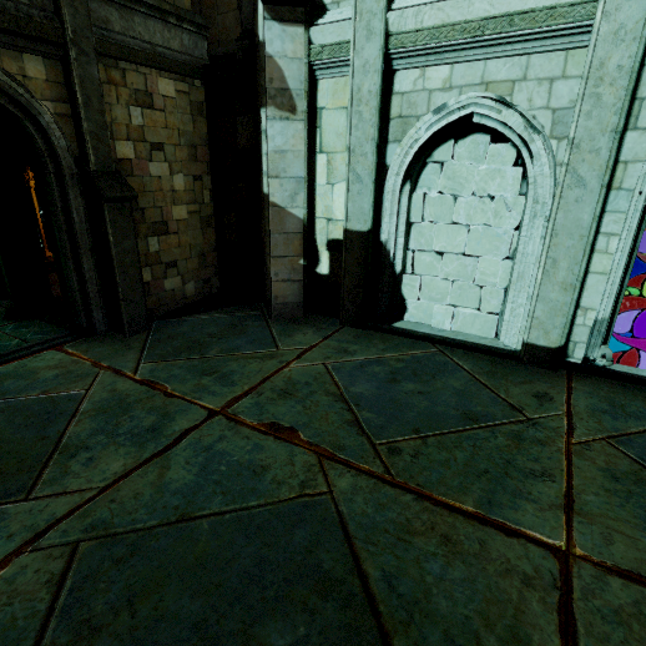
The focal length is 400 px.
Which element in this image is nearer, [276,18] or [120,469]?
[120,469]

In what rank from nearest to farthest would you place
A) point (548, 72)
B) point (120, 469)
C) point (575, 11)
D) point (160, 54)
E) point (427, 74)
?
point (120, 469)
point (575, 11)
point (548, 72)
point (427, 74)
point (160, 54)

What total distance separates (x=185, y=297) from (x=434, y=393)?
6077 millimetres

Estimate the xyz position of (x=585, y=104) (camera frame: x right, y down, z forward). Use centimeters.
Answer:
(350, -292, 557)

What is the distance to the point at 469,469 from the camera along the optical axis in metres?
4.45

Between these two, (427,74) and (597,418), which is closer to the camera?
(597,418)

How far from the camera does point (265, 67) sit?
23.3 ft

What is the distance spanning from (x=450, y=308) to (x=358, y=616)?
5993mm

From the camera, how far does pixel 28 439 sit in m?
4.64

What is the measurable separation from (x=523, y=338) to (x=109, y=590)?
21.5 feet

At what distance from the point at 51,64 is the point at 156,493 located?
6.70 meters

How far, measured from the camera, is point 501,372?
666 centimetres

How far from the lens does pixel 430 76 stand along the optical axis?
6.65m

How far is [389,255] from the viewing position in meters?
7.90

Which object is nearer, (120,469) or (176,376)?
(120,469)

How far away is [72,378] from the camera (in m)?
6.06

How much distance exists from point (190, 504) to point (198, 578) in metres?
0.81

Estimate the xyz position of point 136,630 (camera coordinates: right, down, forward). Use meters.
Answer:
(-1.33, 2.19, 2.74)

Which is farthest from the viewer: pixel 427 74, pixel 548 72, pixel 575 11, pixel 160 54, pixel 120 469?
pixel 160 54

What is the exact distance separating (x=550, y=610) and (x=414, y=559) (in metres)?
1.00

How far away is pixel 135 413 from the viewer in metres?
5.23

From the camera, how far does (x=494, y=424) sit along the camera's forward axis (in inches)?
207

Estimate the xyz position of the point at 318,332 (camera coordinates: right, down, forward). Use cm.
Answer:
(-11, 20, 809)
